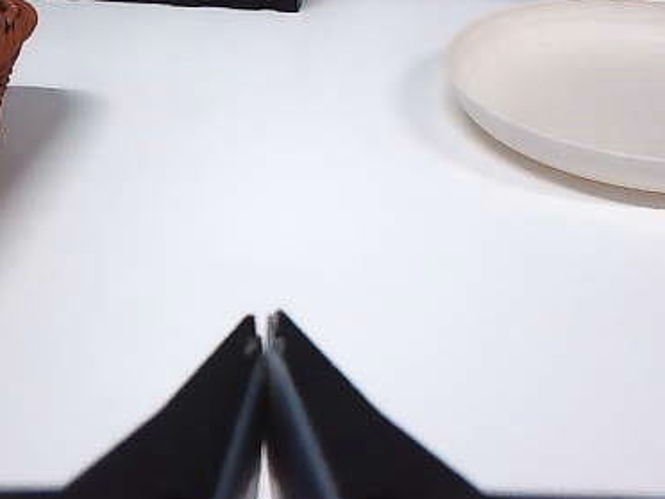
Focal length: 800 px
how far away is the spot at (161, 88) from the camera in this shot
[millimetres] 452
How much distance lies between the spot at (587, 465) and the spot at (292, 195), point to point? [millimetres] 169
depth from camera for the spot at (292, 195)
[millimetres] 363
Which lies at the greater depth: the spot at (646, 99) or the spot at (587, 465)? spot at (646, 99)
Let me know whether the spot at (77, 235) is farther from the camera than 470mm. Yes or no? no
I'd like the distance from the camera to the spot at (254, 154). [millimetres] 393
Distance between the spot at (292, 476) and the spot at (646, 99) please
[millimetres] 383
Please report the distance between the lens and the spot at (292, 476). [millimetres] 104
